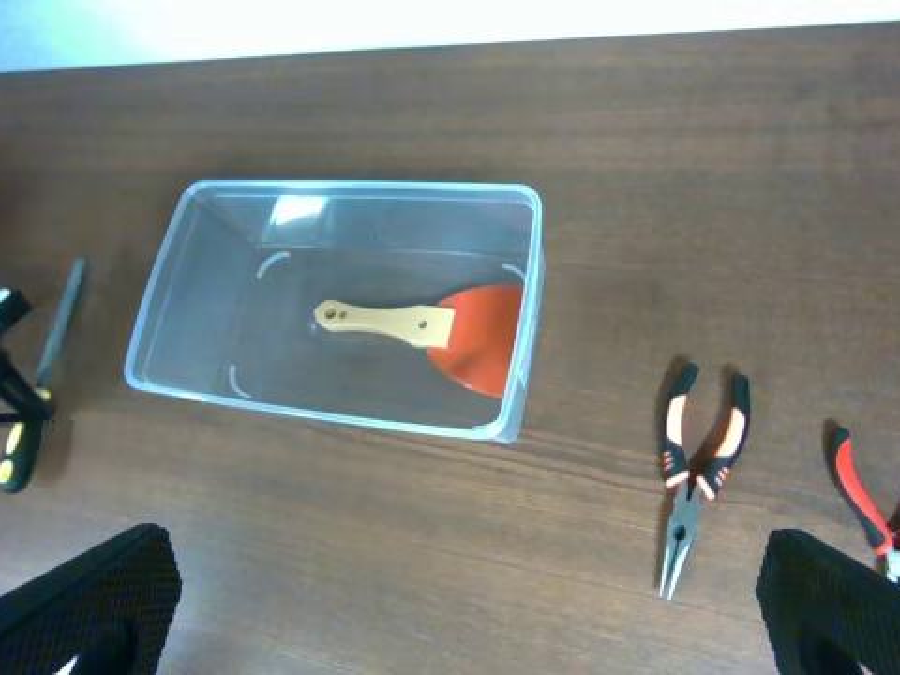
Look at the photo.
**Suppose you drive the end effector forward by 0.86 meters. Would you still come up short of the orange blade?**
no

